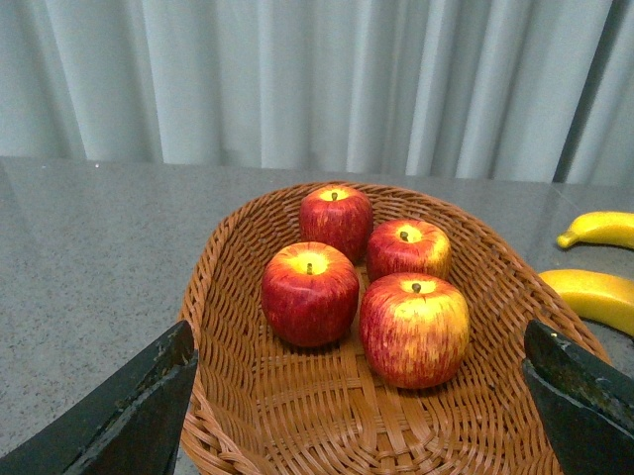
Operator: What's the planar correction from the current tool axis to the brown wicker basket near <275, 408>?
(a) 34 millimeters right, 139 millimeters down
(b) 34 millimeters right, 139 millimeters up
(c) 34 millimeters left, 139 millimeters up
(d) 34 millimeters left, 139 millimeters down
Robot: d
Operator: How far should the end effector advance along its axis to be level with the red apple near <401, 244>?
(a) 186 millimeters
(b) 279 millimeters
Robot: a
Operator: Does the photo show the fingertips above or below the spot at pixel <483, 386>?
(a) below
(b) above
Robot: b
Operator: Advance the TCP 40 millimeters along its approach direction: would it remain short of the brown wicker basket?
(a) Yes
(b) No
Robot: a
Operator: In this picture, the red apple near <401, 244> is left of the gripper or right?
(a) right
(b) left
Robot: a
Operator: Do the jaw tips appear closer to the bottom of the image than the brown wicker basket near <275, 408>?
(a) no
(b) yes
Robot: a
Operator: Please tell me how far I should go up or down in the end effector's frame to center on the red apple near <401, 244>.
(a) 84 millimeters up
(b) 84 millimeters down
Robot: b
